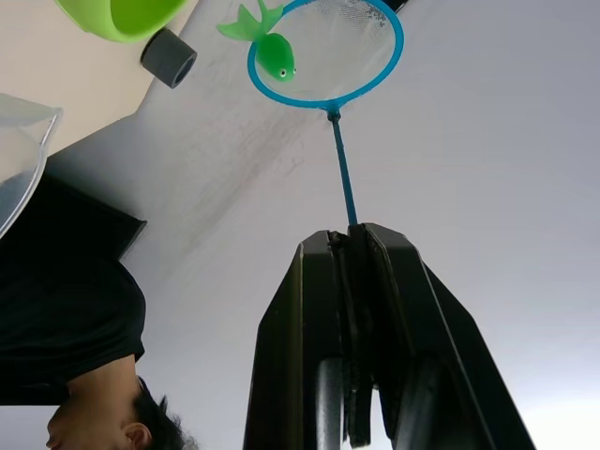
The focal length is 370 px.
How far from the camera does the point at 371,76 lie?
164mm

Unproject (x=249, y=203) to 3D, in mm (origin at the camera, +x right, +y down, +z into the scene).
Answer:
(-107, -39, 783)

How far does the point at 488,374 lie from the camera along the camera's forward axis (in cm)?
5.9

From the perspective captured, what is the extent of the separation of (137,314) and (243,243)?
288 millimetres

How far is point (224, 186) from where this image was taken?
77.5cm

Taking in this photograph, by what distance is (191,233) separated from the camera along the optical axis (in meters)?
0.843

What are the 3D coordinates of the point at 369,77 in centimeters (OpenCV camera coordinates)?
(3.1, -6.5, 16.5)

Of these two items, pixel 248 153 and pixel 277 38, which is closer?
pixel 277 38

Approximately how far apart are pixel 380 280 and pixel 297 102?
0.404 feet

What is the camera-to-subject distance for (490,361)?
60mm

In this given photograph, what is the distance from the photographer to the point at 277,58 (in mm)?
170

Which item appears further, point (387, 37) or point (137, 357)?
point (137, 357)

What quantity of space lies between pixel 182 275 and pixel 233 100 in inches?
17.48

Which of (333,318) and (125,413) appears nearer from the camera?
(333,318)

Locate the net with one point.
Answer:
(326,52)

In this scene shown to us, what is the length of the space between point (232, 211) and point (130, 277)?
28.9cm

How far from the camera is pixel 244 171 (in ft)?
2.458

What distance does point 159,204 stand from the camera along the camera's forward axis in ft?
2.707
